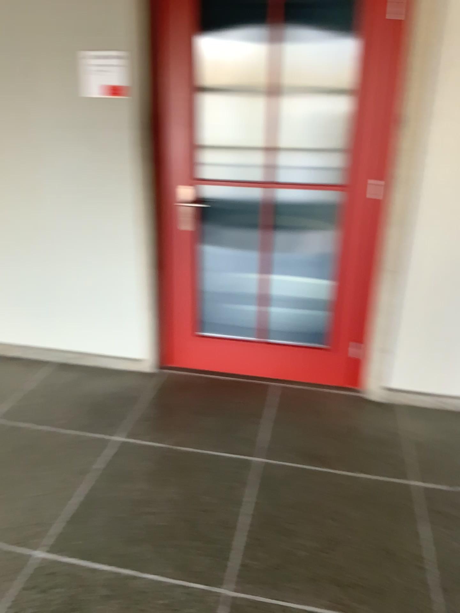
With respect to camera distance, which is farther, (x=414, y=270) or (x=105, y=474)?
(x=414, y=270)

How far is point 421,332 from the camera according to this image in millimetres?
2652

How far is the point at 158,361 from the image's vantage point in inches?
121

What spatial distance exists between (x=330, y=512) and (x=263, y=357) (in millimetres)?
1081

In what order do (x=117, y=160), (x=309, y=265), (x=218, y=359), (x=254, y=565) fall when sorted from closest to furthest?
(x=254, y=565), (x=117, y=160), (x=218, y=359), (x=309, y=265)

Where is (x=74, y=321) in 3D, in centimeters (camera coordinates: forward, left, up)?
(309, 94, -10)

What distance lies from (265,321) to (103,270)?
1272 mm

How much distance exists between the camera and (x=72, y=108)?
264cm

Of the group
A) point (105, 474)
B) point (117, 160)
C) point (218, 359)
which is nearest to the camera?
point (105, 474)

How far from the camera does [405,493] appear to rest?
2123 millimetres

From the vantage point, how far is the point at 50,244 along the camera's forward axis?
2.94m

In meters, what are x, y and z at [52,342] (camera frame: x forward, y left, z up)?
(3.17, 1.09, -0.23)

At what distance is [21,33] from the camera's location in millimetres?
2564

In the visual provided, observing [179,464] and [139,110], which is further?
[139,110]

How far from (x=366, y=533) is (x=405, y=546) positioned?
14 centimetres

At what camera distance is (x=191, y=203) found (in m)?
2.78

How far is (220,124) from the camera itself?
2.57 m

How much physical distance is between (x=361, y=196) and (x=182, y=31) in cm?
117

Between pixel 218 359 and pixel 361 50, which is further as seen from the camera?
pixel 218 359

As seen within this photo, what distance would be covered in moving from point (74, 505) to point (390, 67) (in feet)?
7.56

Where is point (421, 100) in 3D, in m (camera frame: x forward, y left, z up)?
(2.27, -0.84, 0.90)

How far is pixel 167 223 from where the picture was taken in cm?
279

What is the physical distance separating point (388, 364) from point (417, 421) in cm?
32
